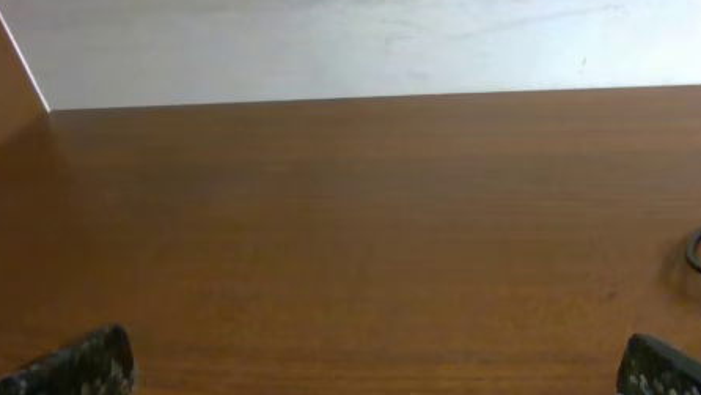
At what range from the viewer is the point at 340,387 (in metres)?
0.295

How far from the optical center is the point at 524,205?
1.357 ft

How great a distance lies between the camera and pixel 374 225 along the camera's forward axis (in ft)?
1.368

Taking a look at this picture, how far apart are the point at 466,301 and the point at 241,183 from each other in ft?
0.858

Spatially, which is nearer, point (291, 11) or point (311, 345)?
point (311, 345)

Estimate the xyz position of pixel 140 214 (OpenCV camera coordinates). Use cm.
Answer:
(-19.0, 1.5, 47.9)

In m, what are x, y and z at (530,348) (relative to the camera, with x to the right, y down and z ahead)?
(0.106, 0.089, 0.297)

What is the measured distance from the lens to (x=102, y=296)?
391mm

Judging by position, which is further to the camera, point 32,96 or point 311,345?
point 32,96

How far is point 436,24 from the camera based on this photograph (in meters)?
0.574

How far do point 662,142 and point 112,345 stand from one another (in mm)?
508

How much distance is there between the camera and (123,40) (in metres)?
0.657

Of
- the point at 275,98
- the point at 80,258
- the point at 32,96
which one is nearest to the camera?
the point at 80,258

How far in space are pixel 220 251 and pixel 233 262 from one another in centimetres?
2.0

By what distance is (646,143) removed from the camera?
0.464 m

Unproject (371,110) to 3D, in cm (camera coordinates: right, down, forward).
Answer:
(2.6, -10.3, 60.5)

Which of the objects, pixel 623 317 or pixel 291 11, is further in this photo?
pixel 291 11

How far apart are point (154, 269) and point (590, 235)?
0.334 m

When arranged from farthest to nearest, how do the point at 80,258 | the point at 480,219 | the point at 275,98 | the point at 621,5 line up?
1. the point at 275,98
2. the point at 621,5
3. the point at 80,258
4. the point at 480,219

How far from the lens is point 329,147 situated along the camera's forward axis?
0.541 metres

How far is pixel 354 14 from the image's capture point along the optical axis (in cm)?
58.6

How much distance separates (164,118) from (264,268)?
357mm

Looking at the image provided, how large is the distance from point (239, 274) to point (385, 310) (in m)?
0.119
